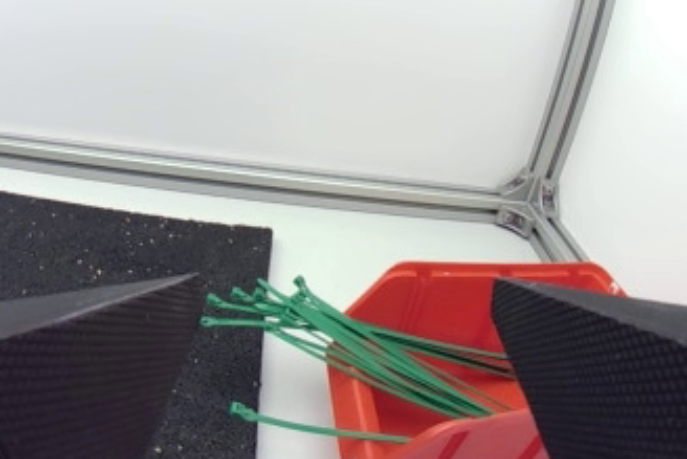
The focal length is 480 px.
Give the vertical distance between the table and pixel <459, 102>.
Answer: It's 15.8 cm up.
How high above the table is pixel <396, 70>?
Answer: Its height is 18.7 cm.
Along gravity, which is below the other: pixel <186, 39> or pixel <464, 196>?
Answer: Pixel <464, 196> is lower.
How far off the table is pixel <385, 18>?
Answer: Its height is 25.2 cm.
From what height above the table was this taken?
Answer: It's 33.1 cm up.
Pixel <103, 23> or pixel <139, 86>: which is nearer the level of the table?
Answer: Pixel <139, 86> is lower.
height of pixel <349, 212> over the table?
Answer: Its height is 0.0 cm.
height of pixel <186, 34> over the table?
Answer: It's 19.9 cm up.
